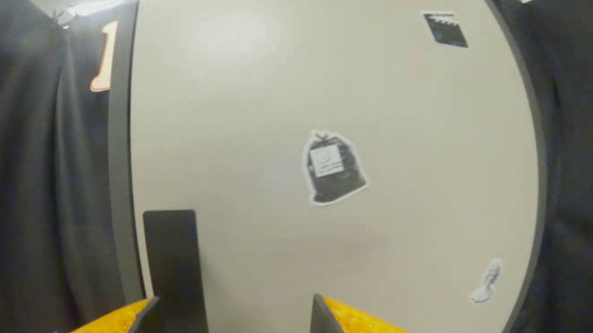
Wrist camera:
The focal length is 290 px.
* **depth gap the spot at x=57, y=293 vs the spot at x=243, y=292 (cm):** 36
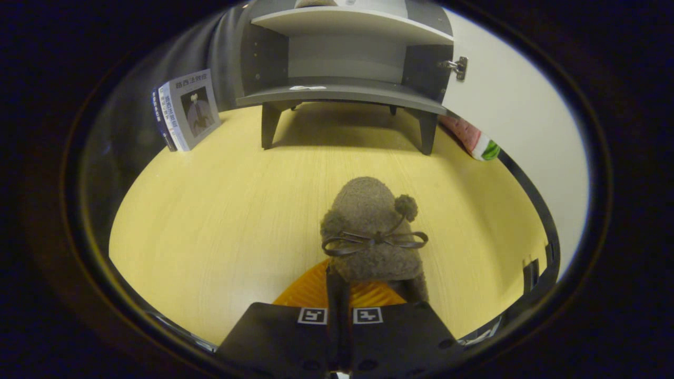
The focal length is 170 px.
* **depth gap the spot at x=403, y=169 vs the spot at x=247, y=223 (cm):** 9
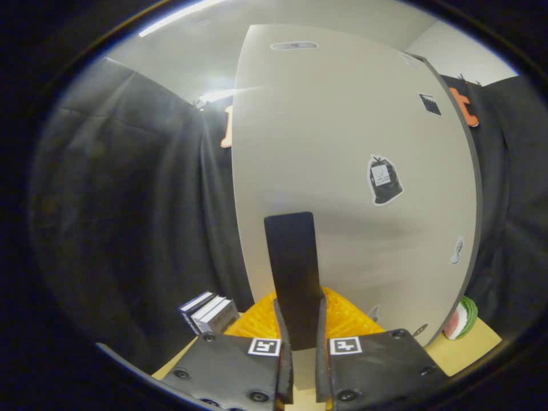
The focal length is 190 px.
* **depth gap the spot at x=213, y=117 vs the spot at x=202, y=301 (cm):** 45
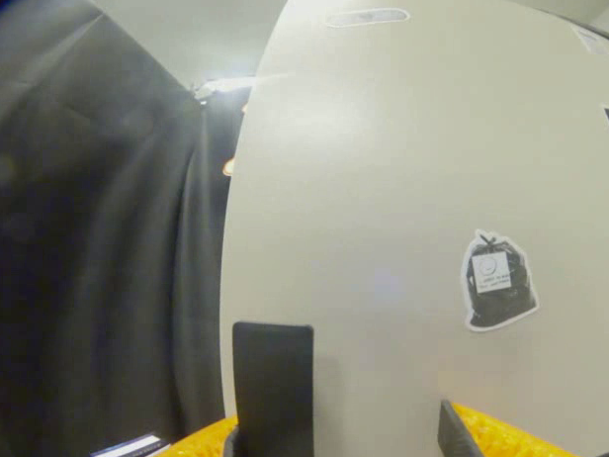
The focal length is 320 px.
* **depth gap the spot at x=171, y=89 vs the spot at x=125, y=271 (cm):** 19
